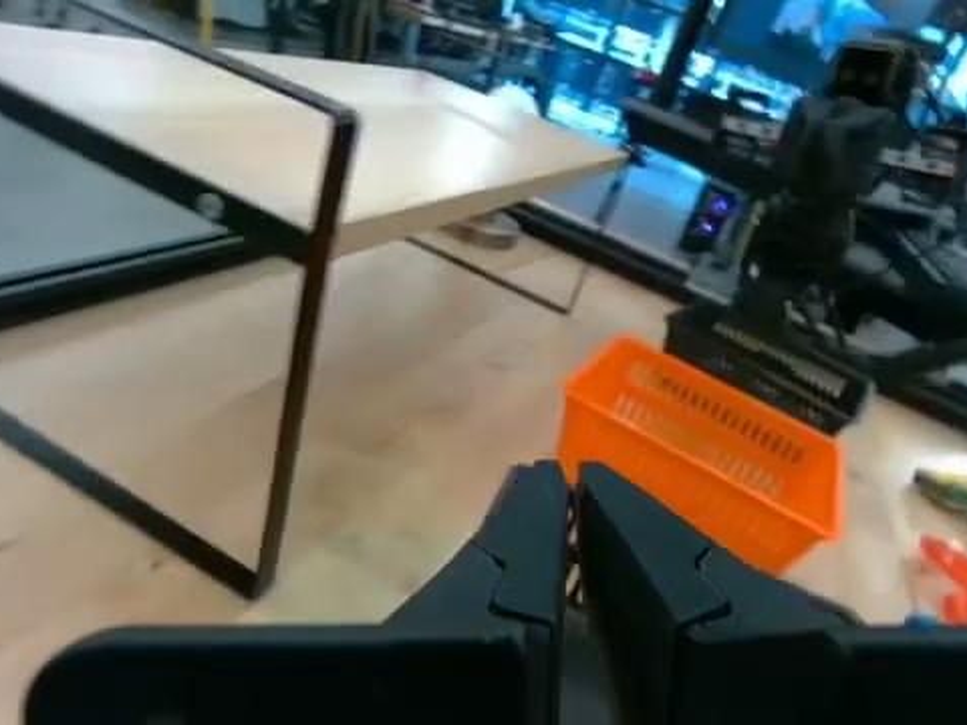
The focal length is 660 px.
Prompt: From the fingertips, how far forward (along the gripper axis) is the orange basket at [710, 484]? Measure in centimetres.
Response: 18.8 centimetres

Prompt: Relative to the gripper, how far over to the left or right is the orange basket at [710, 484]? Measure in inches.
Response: 3.5 inches to the right

